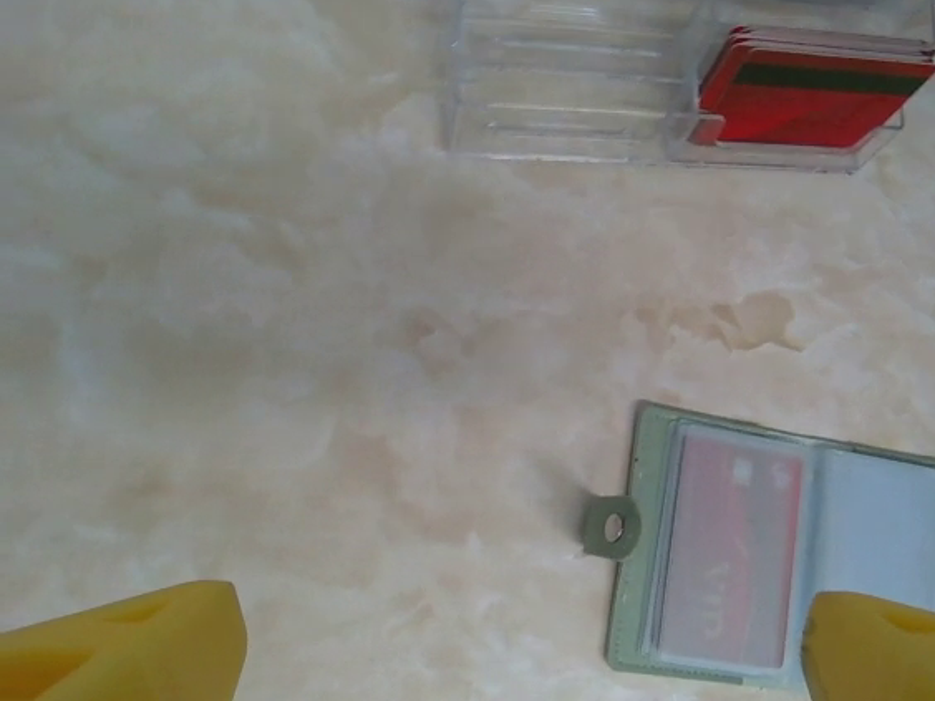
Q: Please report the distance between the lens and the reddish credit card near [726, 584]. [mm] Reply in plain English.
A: 259 millimeters or so.
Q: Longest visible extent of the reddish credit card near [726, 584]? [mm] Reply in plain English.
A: It comes to about 86 millimeters.
